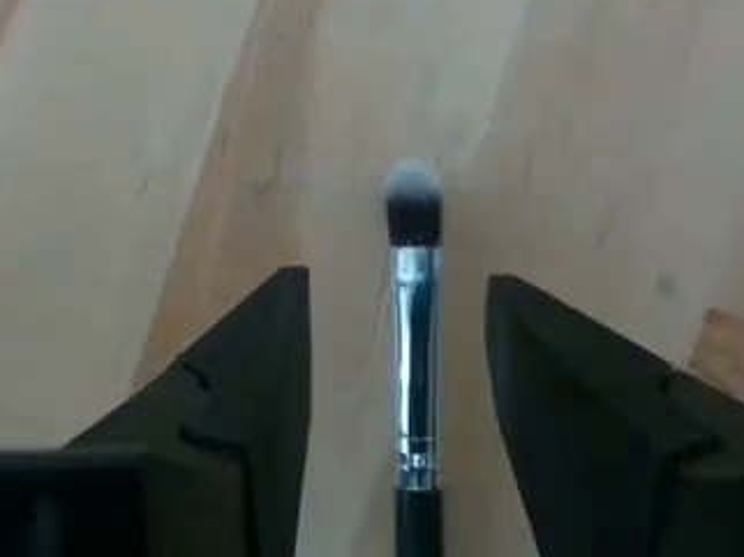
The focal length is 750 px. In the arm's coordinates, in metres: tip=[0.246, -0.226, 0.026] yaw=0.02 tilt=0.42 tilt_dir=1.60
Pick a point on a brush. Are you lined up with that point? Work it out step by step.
Brush: at (412, 190)
Where the gripper would land: (399, 291)
Gap right in the picture: about 0.002 m
Gap up in the picture: about 0.017 m
Picture right, in the arm's axes = (cos(yaw), sin(yaw)) = (cos(0.02), sin(0.02)) = (1.000, 0.020)
Picture up, in the arm's axes = (-sin(yaw), cos(yaw)) = (-0.020, 1.000)
Move = gap right * picture right + gap up * picture up = 0.002 * (1.000, 0.020) + 0.017 * (-0.020, 1.000) = (0.002, 0.017) m
New position = tip + move = (0.246, -0.226) + (0.002, 0.017) = (0.248, -0.209) m
Distance to move = sqrt(0.002^2 + 0.017^2) = 0.017 m
Lined up (within 0.02 m)? 0.017 < 0.02, so yes
